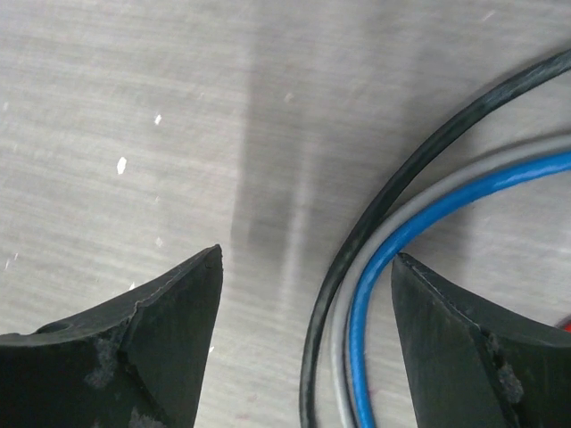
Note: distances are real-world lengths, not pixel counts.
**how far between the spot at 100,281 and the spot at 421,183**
~16.4cm

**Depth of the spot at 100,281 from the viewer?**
20.2cm from the camera.

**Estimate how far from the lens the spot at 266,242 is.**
Its depth is about 16.5cm.

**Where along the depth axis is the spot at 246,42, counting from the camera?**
Depth: 14.0cm.

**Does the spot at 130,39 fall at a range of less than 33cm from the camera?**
yes

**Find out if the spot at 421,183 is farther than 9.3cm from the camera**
yes

